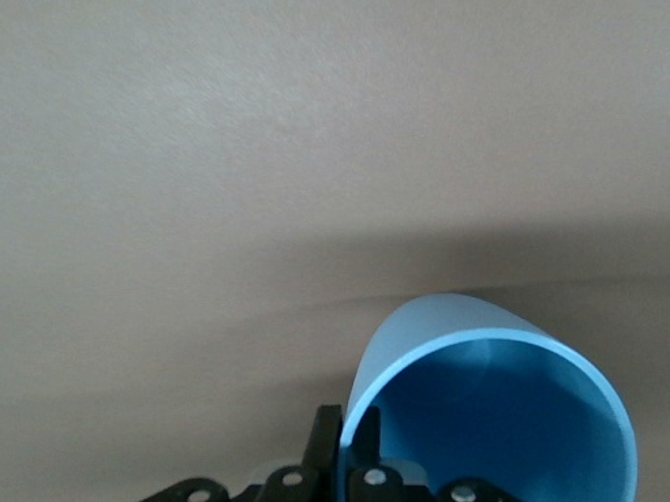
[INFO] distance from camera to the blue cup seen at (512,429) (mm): 197
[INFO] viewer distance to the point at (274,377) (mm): 232
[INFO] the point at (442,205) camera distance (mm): 213
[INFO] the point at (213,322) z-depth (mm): 227
